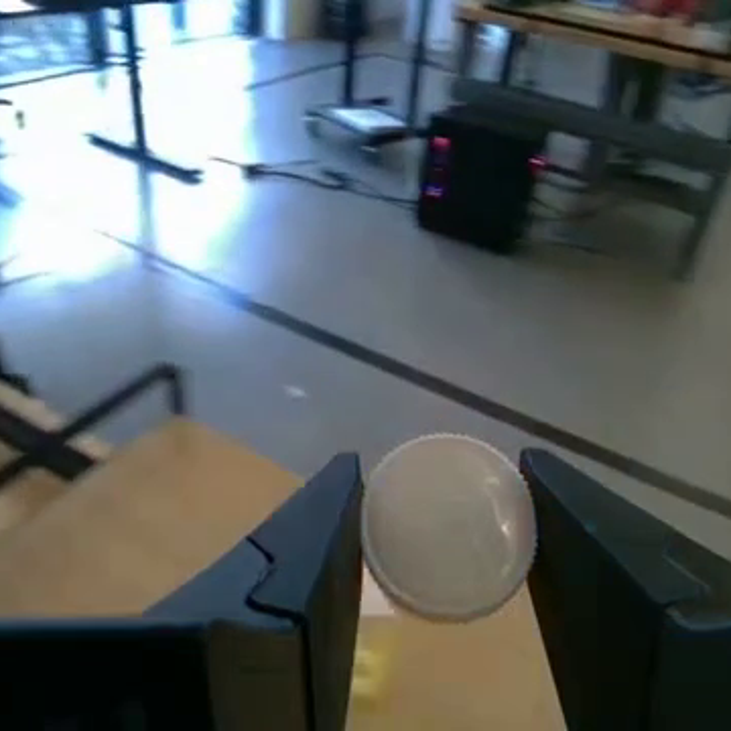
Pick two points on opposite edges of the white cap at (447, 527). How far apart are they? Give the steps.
True size ≈ 2.7 cm
Edge pixels: (447, 433), (447, 622)
Size in the image = 622 - 433 = 189 px
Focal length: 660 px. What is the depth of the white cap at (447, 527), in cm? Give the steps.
Depth = focal length * true size / size in the image = 660 * 2.7 / 189 = 9.4 cm
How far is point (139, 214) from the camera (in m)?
2.821
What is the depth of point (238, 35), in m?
5.269
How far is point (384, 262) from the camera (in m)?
2.707
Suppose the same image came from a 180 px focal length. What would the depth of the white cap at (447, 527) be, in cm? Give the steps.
Depth = focal length * true size / size in the image = 180 * 2.7 / 189 = 2.6 cm
